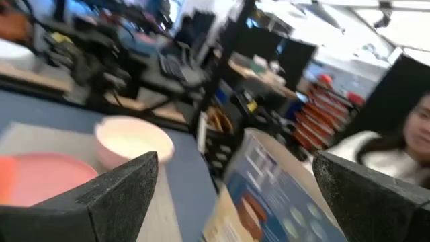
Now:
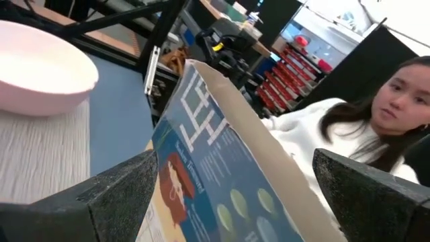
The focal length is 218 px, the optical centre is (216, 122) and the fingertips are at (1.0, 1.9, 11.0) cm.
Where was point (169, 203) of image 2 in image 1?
[249, 228]
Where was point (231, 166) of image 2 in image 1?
[289, 195]
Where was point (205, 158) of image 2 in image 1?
[270, 193]
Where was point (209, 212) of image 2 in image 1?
[279, 227]
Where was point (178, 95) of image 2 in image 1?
[242, 153]
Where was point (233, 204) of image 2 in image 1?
[294, 218]
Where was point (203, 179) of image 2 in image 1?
[271, 207]
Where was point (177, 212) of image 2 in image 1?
[255, 232]
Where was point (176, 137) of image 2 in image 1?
[246, 182]
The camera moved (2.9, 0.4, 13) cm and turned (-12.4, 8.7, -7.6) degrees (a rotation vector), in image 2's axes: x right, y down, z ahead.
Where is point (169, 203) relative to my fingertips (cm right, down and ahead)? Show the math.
Same point in image 1: (249, 228)
Lens distortion: small
Corrected for the turn = (249, 228) rotated by (12.4, -8.7, 7.6) degrees = (204, 175)
Shift in x = 204 − 169 = 35 px
Pixels from centre = 204 − 216 = -12 px
Depth = (focal length × move right − pixels from centre × move ahead) / shift = (218 × 2.9 − (-12) × 13) / 35 = (632.2 − (-156)) / 35 = 788.2 / 35 = 22.5 cm
Right of the camera = (x − centre x) × depth / focal length = (169 − 216) × 22.5 / 218 = -4.9 cm
Down from the camera = (y − centre y) × depth / focal length = (203 − 122) × 22.5 / 218 = 8.4 cm
Offset = (right, down, depth) − fingertips = (-4.9, 8.4, 22.5) − (1.0, 1.9, 11.0) = (-5.9, 6.5, 11.5) cm
If I closed now, would that point be between the fingertips? no
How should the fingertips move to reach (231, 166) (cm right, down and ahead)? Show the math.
Same point in image 1: (289, 195)
Lens distortion: small
Corrected for the turn = (289, 195) rotated by (12.4, -8.7, 7.6) degrees = (245, 150)
Shift in y = 150 − 166 = -16 px
Pixels from centre = 150 − 122 = 28 px
Depth = (focal length × move down − pixels from centre × move ahead) / shift = (218 × 0.4 − 28 × 13) / (-16) = (87.2 − 364) / (-16) = -276.8 / (-16) = 17.3 cm
Right of the camera = (x − centre x) × depth / focal length = (231 − 216) × 17.3 / 218 = 1.2 cm
Down from the camera = (y − centre y) × depth / focal length = (166 − 122) × 17.3 / 218 = 3.5 cm
Offset = (right, down, depth) − fingertips = (1.2, 3.5, 17.3) − (1.0, 1.9, 11.0) = (0.2, 1.6, 6.3) cm
If I closed now, would that point be between the fingertips? no
